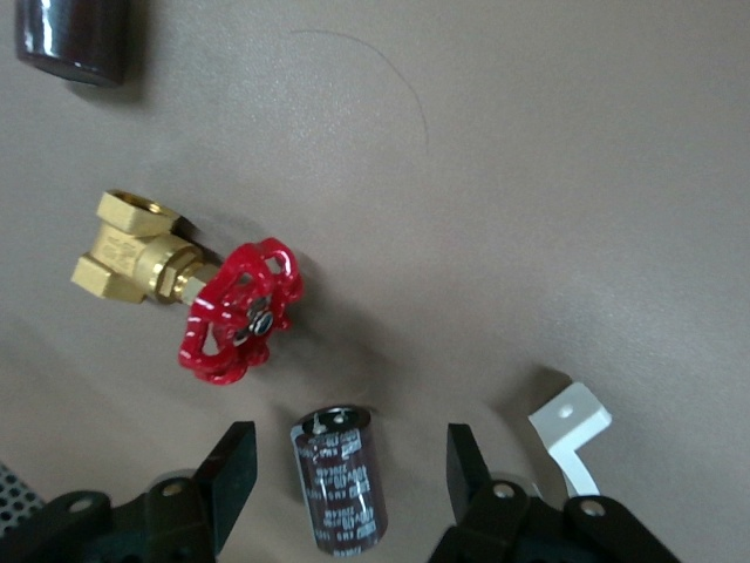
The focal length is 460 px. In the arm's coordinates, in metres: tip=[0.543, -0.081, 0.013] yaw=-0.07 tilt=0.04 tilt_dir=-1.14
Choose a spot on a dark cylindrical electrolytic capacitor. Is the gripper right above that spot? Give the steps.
Dark cylindrical electrolytic capacitor: at (341, 479)
Spot straight below the gripper: (350, 458)
Offset right in the image: about -0.003 m
Offset up in the image: about -0.003 m
Image right, in the arm's axes = (cos(yaw), sin(yaw)) = (cos(-0.07), sin(-0.07)) = (0.998, -0.070)
Image up, in the arm's axes = (-sin(yaw), cos(yaw)) = (0.070, 0.998)
Move = offset right * image right + offset up * image up = -0.003 * (0.998, -0.070) + (-0.003) * (0.070, 0.998) = (-0.003, -0.003) m
Target = tip + move = (0.543, -0.081) + (-0.003, -0.003) = (0.540, -0.084) m
Distance to move = sqrt((-0.003)^2 + (-0.003)^2) = 0.004 m
Lined up (within 0.02 m)? 0.004 < 0.02, so yes
